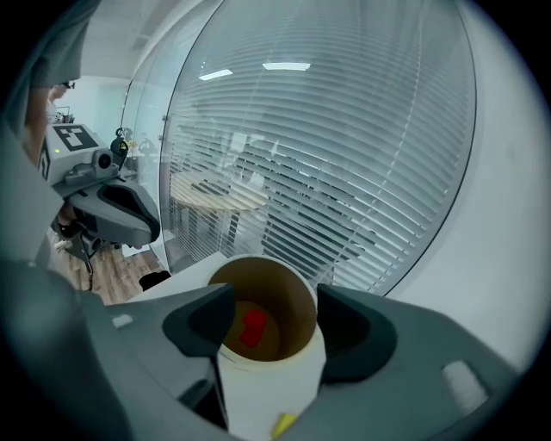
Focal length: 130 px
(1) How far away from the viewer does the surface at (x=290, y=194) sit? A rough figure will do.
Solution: 0.32 m
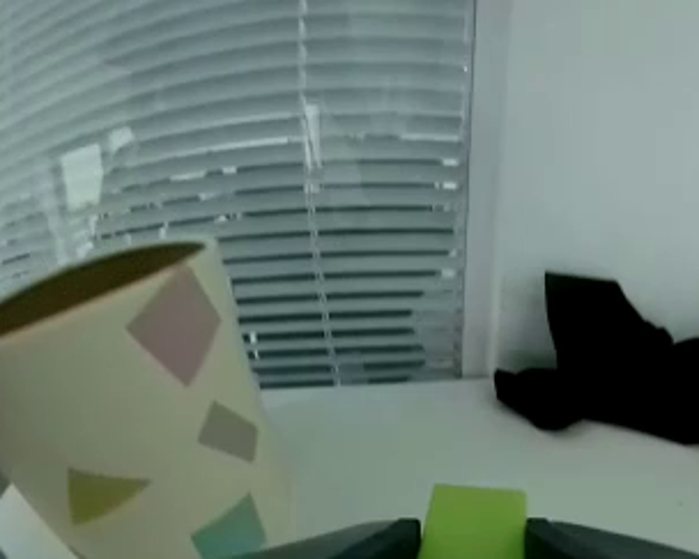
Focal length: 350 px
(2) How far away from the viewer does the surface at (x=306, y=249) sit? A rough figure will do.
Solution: 0.39 m
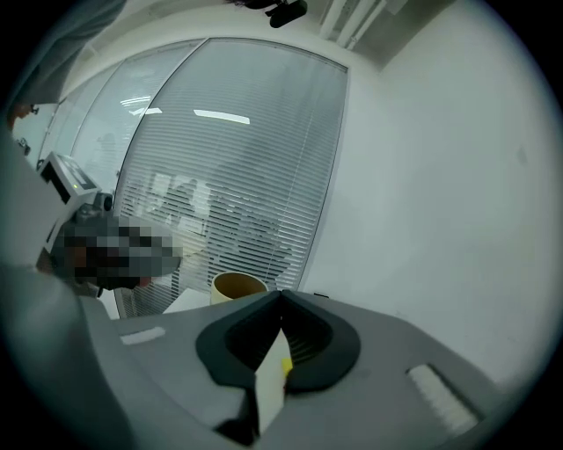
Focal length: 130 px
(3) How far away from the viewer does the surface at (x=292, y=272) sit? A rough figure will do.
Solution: 0.66 m
